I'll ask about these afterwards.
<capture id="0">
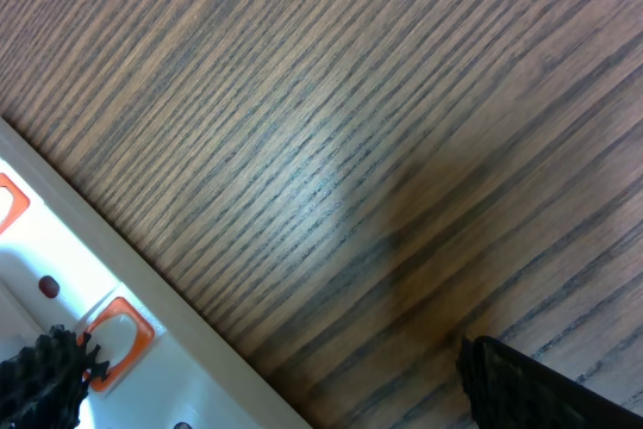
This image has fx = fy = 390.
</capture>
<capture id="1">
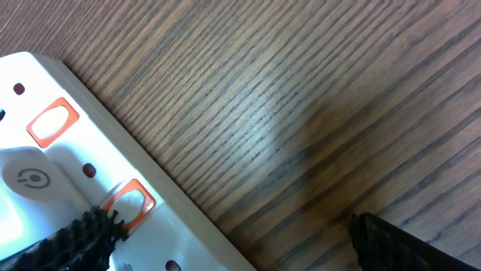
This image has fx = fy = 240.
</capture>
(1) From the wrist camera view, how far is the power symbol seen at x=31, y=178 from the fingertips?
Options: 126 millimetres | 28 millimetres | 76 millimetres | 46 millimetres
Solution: 76 millimetres
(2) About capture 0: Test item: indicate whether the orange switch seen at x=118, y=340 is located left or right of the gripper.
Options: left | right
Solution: left
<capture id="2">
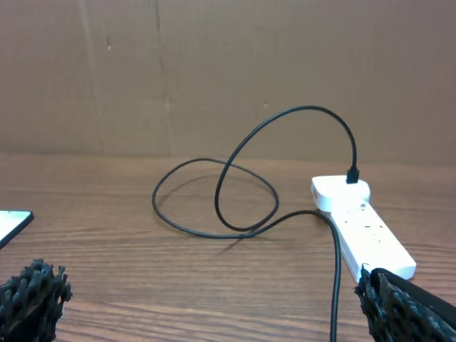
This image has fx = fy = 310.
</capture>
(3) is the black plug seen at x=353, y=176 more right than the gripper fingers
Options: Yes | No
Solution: Yes
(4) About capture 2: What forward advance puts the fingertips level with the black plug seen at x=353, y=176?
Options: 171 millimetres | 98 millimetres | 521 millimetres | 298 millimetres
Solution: 298 millimetres
